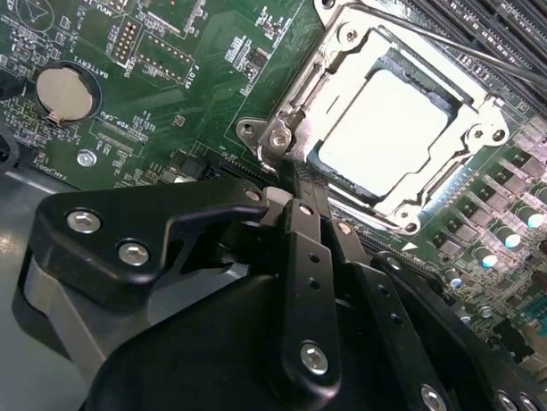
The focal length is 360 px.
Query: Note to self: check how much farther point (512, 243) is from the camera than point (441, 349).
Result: 7.9cm
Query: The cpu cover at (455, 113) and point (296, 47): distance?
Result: 6.9cm
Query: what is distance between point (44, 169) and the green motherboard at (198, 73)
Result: 8.0cm
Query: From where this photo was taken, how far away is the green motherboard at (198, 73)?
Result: 13.6cm
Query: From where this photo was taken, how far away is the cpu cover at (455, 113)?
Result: 14.1cm
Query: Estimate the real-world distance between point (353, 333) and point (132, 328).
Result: 4.8cm
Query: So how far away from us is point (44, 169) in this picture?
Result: 15.2cm
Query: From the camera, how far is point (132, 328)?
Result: 6.7cm
